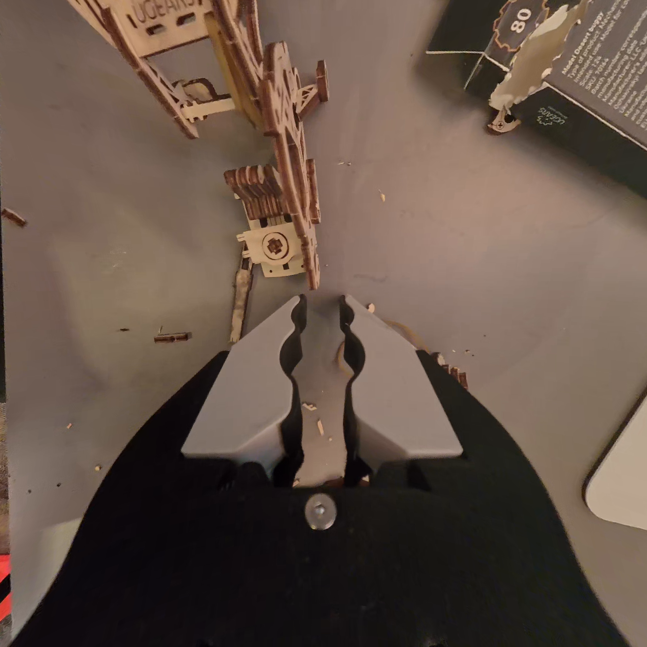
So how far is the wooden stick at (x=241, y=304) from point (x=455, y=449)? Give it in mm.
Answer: about 123 millimetres
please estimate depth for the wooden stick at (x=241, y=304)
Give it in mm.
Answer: about 152 millimetres
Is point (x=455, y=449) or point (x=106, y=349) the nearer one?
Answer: point (x=455, y=449)
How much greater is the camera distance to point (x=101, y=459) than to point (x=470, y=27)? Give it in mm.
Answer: about 73 millimetres
